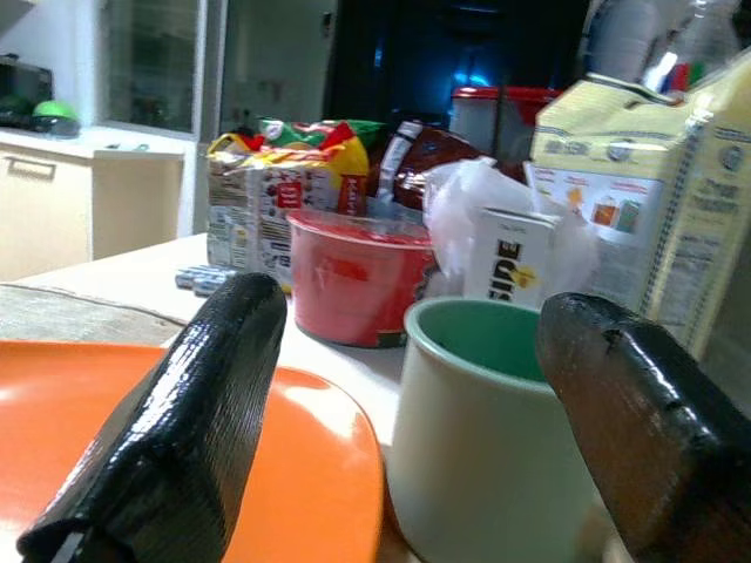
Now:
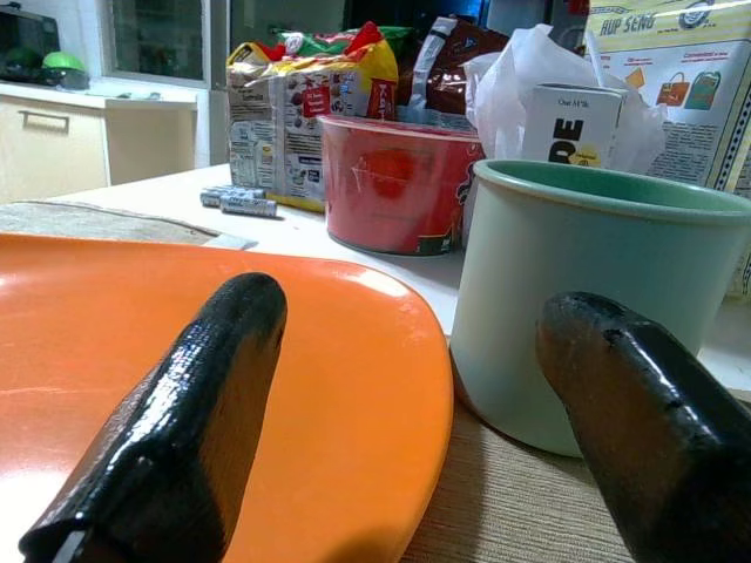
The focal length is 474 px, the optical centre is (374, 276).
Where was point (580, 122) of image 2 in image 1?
[518, 245]
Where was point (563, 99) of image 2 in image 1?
[504, 224]
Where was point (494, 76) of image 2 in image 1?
[445, 197]
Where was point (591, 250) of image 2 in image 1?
[491, 417]
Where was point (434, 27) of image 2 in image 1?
[401, 130]
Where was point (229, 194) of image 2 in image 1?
[203, 276]
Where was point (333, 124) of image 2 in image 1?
[301, 228]
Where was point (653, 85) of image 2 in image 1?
[588, 203]
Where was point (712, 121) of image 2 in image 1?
[636, 244]
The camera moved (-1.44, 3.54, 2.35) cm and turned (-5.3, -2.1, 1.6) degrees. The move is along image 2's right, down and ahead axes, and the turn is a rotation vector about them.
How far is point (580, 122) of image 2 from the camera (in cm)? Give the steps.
In image 1: (518, 245)
Lens distortion: small
Corrected for the turn = (518, 245) rotated by (5.3, 2.1, -1.6) degrees = (537, 196)
Disparity in y = 196 - 122 = 74 px
Pixels from centre = 196 - 276 = -80 px
Depth = (focal length * move down - pixels from centre * move ahead) / disparity = (474 * 3.54 - (-80) * 2.35) / 74 = (1677.96 - (-188)) / 74 = 1865.96 / 74 = 25.2 cm
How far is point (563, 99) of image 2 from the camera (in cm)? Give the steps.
In image 1: (504, 224)
Lens distortion: small
Corrected for the turn = (504, 224) rotated by (5.3, 2.1, -1.6) degrees = (523, 174)
Disparity in y = 174 - 99 = 75 px
Pixels from centre = 174 - 276 = -102 px
Depth = (focal length * move down - pixels from centre * move ahead) / disparity = (474 * 3.54 - (-102) * 2.35) / 75 = (1677.96 - (-239.7)) / 75 = 1917.66 / 75 = 25.6 cm
